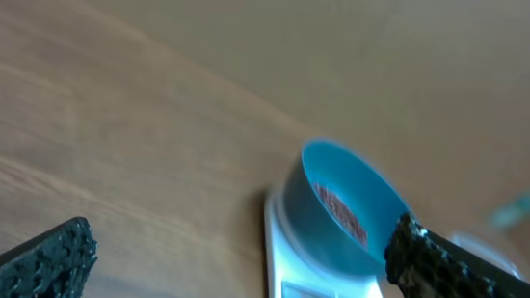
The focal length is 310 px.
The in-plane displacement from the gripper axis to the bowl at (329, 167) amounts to 10.7 cm to the right and 16.1 cm down.
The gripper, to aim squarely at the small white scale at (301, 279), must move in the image down.
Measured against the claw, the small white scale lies right.
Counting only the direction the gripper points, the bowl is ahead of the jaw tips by 27.8 cm.
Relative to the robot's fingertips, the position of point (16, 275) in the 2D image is lower.
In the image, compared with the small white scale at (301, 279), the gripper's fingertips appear higher.
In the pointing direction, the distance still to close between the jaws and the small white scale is 14.4 cm.
